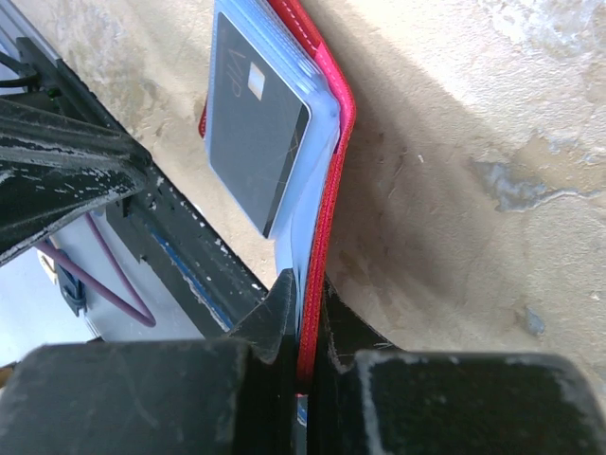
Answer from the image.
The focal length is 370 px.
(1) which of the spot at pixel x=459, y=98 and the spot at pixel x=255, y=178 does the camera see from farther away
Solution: The spot at pixel x=255, y=178
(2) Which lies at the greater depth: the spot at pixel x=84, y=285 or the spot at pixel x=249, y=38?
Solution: The spot at pixel x=84, y=285
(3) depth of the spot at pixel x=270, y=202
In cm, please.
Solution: 16.1 cm
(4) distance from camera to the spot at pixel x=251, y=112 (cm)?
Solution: 14.2 cm
